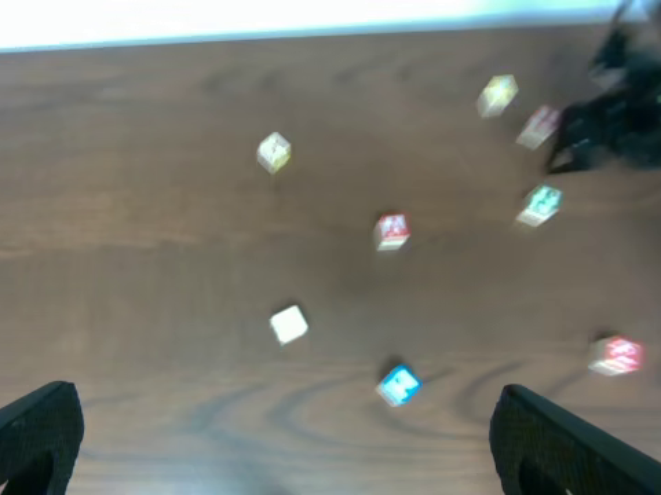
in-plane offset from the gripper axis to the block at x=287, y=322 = 0.5cm right, 22.6cm down.
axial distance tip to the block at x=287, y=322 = 34.6cm.
